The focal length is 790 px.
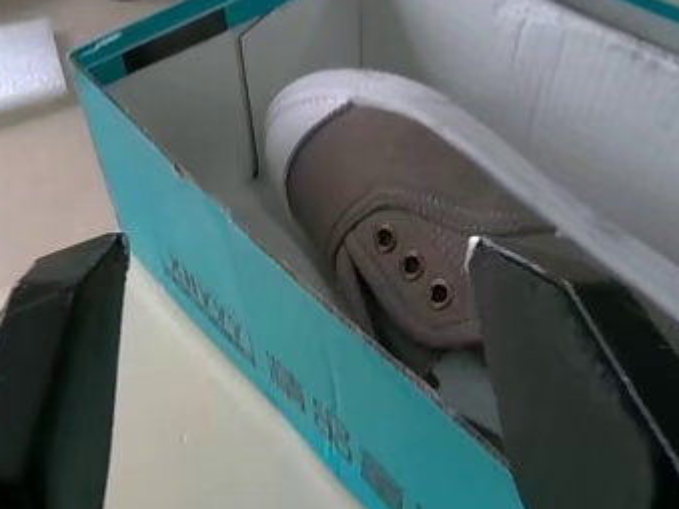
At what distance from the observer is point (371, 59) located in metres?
0.32

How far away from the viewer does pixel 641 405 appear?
0.225 ft

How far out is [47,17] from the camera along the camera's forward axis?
453 mm

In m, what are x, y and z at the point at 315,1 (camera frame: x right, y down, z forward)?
(-0.010, -0.097, 0.297)

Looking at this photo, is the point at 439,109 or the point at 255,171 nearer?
the point at 439,109

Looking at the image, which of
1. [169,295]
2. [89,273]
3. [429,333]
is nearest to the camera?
[89,273]

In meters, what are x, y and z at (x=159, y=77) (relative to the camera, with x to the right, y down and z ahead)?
(-0.063, -0.063, 0.269)

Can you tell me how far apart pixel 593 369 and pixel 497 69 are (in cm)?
22.8

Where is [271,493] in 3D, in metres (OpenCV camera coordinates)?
(-0.021, 0.072, 0.240)

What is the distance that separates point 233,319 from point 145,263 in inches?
2.74

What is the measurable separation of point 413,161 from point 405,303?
0.04 m

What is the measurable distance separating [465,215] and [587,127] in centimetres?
6.9

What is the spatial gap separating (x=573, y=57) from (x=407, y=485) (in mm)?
147

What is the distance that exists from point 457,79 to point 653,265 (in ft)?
0.38

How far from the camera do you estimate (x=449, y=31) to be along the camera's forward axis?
29.3 cm

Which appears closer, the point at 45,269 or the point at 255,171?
the point at 45,269

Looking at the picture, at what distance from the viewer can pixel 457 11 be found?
28.6 centimetres

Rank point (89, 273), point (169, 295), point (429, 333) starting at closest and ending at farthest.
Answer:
point (89, 273)
point (429, 333)
point (169, 295)

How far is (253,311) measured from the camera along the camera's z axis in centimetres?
22.6

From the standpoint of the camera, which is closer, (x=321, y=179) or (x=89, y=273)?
(x=89, y=273)

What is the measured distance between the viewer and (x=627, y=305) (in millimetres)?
79

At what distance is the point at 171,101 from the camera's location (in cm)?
27.7

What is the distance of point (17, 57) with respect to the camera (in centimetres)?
41.0
